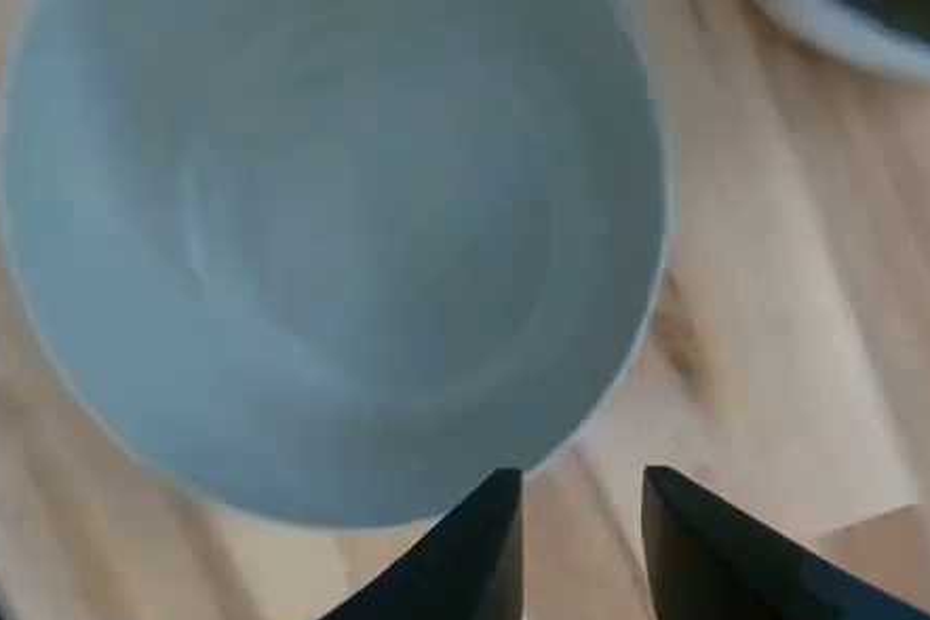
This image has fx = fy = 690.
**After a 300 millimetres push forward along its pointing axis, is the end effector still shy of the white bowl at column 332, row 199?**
no

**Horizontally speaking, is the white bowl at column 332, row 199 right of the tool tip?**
no

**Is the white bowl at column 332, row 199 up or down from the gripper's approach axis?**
up

